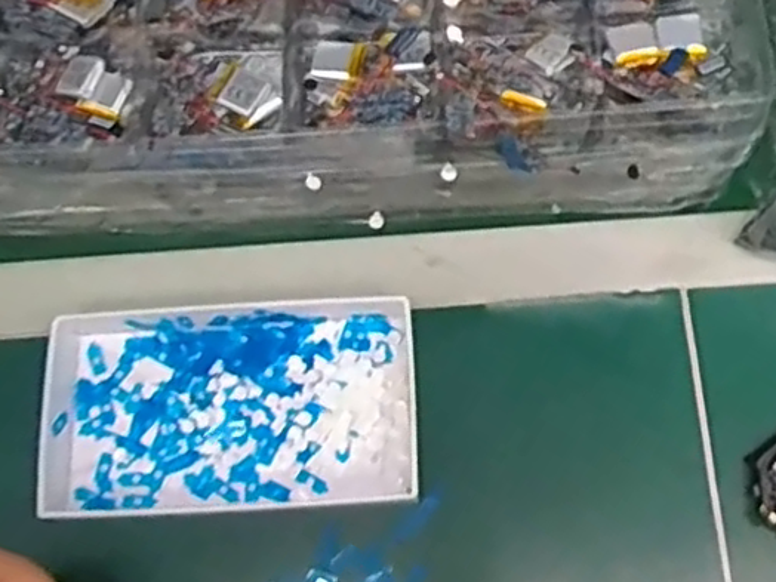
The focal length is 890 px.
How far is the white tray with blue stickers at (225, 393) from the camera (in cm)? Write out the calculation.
Opposite edges: (40, 419), (415, 397)
Actual size ≈ 18.4 cm
Size in the image = √((415 − 40)² + (419 − 397)²) = 376 px
Distance = focal length × actual size / size in the image = 890 × 18.4 / 376 = 43.6 cm
